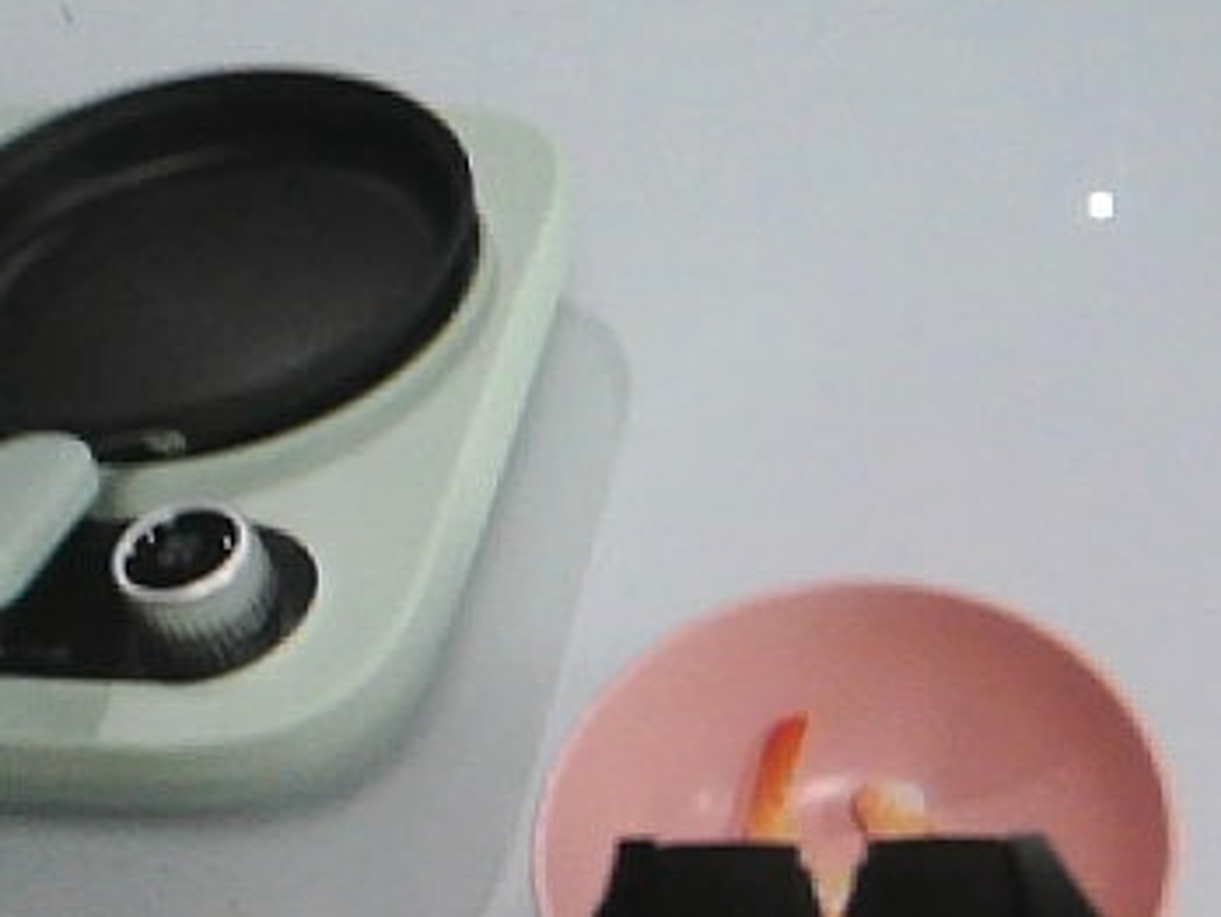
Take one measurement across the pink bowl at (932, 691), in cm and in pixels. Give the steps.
True size ~ 13.3 cm
Opposite edges: (552, 777), (1161, 766)
Apparent size = sqrt((1161 - 552)**2 + (777 - 766)**2) = 609 px
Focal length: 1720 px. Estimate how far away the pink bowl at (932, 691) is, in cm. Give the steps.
Distance from the camera = focal length * true size / apparent size = 1720 * 13.3 / 609 = 37.6 cm
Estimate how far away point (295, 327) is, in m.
0.491
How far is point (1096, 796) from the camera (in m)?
0.387
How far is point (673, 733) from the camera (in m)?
0.406
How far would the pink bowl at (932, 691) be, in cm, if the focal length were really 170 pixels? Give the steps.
Distance from the camera = focal length * true size / apparent size = 170 * 13.3 / 609 = 3.7 cm
